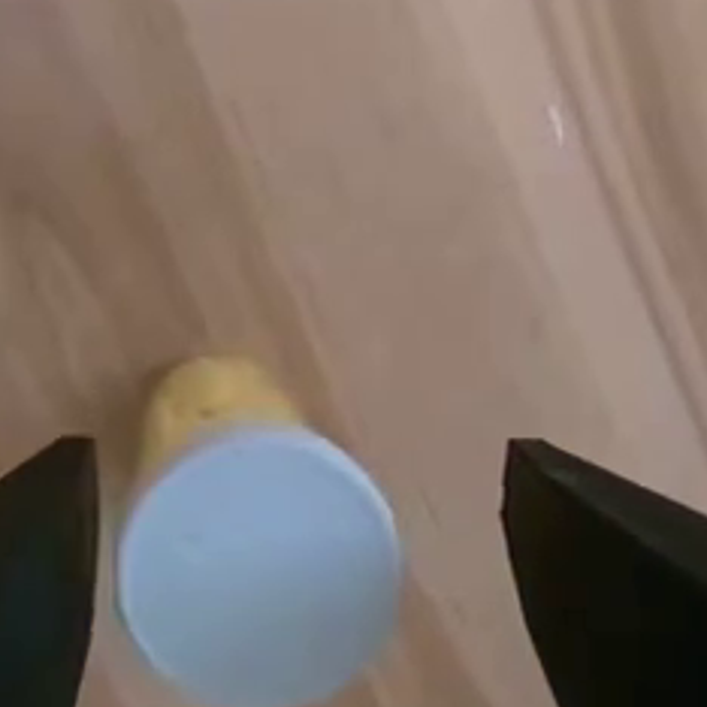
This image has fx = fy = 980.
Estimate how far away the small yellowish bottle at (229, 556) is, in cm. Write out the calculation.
Real size ≈ 2.6 cm
Opposite edges: (139, 647), (338, 448)
Size in the image = √((338 − 139)² + (647 − 448)²) = 281 px
Distance = focal length × real size ÷ size in the image = 980 × 2.6 ÷ 281 = 9.1 cm
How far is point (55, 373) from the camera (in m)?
0.15
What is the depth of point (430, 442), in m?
0.15
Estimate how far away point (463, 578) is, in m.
0.15
